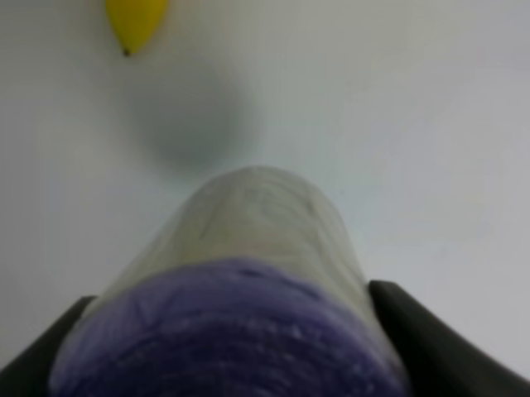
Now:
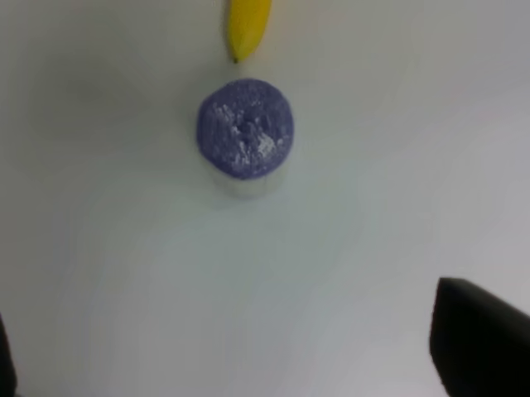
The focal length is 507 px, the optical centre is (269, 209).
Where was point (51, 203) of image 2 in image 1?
out of view
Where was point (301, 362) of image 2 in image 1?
out of view
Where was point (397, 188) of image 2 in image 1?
[381, 227]
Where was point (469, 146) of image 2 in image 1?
[482, 154]
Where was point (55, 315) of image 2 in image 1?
out of view
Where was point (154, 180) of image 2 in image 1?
[20, 261]
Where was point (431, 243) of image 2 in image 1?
[431, 297]
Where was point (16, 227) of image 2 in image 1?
out of view
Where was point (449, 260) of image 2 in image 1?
[455, 316]
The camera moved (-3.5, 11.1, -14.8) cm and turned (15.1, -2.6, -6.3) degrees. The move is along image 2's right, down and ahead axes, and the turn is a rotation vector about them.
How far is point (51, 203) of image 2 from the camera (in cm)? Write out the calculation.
In image 1: out of view, so can't triangulate
Depth ≈ 41.8 cm
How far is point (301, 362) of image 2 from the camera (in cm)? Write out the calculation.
In image 1: out of view, so can't triangulate
Depth ≈ 40.9 cm
